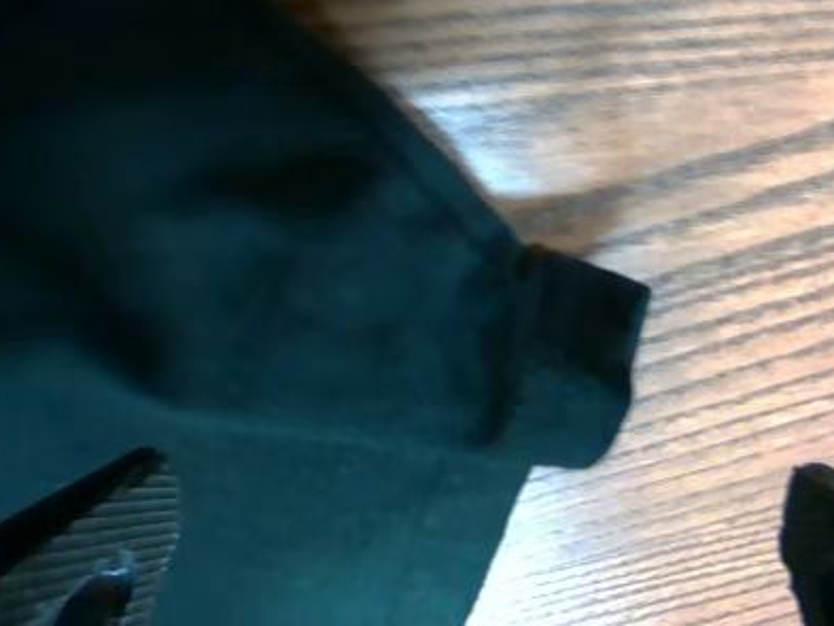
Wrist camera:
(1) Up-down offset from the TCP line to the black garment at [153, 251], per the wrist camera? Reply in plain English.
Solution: A correction of 2.7 cm up.
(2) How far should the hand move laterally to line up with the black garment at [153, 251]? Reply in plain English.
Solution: Roughly 4.8 cm to the left for the black garment at [153, 251].
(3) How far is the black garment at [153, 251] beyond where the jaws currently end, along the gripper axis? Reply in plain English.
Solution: The black garment at [153, 251] is 1.9 cm ahead.
